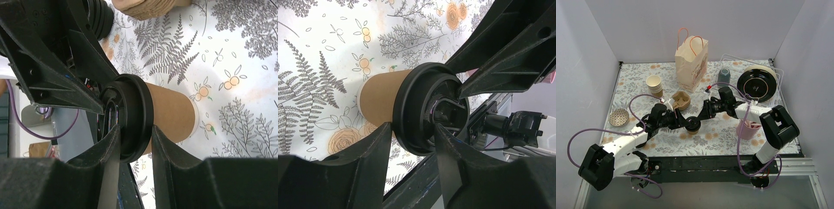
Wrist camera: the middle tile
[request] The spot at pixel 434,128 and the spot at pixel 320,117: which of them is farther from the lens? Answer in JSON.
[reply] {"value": "spot at pixel 320,117"}
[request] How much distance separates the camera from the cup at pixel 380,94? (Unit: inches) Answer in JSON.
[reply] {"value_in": 6.5}
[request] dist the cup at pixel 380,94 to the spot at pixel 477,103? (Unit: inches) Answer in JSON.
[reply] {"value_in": 14.6}
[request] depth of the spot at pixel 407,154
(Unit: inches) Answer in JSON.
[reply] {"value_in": 11.3}
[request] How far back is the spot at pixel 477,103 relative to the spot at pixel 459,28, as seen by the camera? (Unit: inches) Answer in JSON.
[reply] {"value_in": 5.0}
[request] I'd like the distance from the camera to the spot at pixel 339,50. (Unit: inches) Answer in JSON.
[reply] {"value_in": 7.1}
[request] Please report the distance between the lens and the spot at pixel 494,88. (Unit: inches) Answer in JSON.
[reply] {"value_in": 6.7}
